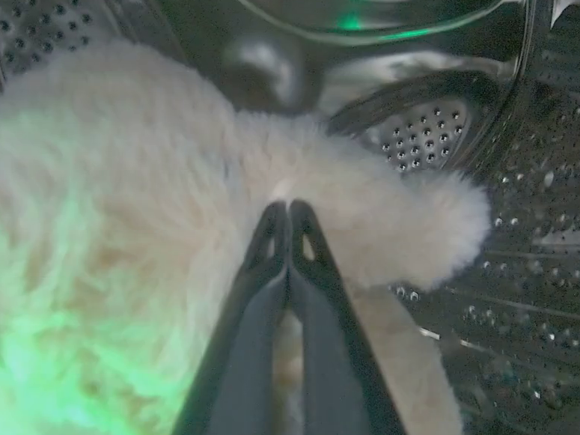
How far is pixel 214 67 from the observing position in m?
0.334

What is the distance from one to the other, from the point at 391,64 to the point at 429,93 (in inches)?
2.10

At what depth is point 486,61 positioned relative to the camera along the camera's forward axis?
13.61 inches

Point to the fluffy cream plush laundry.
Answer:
[110, 230]

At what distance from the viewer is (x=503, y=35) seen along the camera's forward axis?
0.328m

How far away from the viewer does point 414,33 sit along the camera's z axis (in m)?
0.332

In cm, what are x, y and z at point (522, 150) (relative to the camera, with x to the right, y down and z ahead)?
(22.4, -6.5, 34.3)

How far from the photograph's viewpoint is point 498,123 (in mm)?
366

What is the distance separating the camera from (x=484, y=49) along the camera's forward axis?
1.112 ft

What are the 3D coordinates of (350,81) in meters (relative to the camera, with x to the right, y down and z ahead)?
(0.059, -0.136, 0.358)

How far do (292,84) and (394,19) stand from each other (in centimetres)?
11.3

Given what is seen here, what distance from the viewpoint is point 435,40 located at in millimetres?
337

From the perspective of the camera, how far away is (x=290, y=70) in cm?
34.7

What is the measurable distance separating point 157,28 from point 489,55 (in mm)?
314

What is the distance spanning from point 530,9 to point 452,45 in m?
0.071
